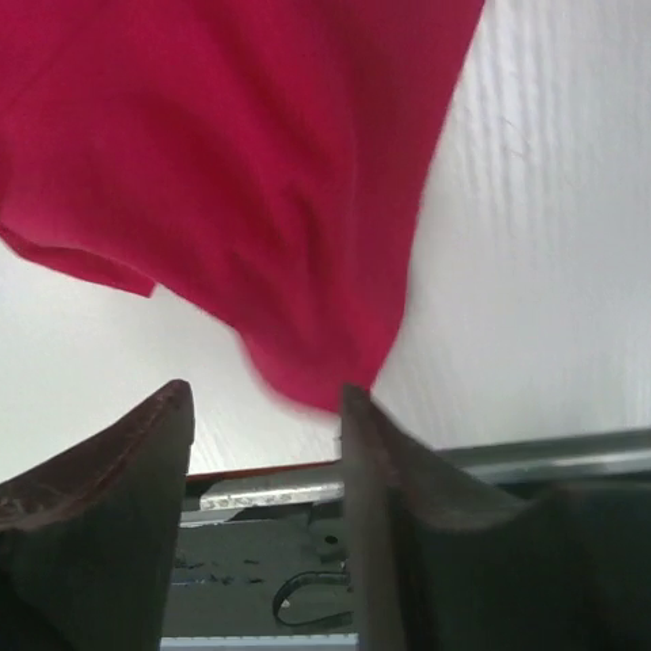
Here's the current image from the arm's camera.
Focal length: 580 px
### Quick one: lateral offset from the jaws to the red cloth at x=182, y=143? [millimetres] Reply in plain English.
In the left-right direction, the red cloth at x=182, y=143 is displaced from the claw by 25 mm left.

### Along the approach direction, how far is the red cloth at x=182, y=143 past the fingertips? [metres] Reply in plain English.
Depth-wise, along the approach, the red cloth at x=182, y=143 lies in front of the fingers by 0.075 m.

